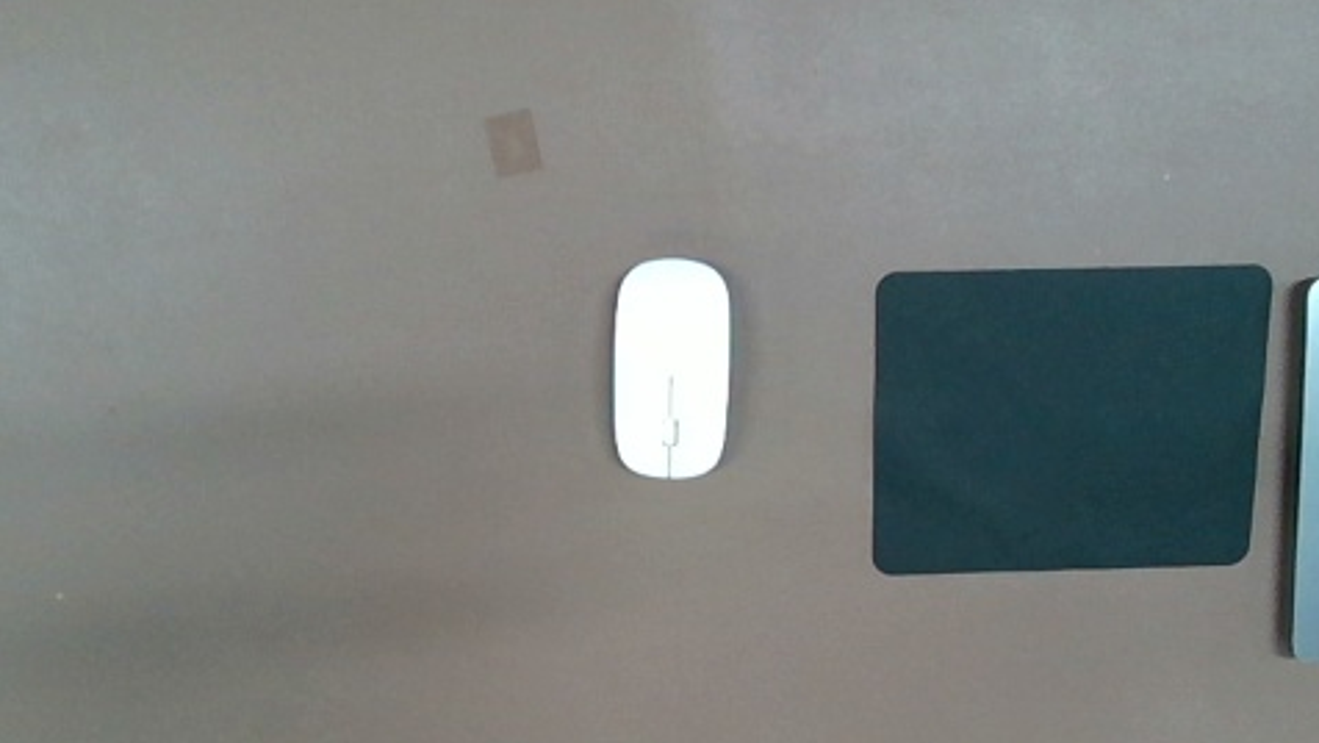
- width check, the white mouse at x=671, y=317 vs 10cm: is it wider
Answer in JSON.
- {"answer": false}
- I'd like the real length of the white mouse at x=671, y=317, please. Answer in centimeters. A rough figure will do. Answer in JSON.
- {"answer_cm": 11}
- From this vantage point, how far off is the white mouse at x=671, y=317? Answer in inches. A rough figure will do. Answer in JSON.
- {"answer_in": 21}
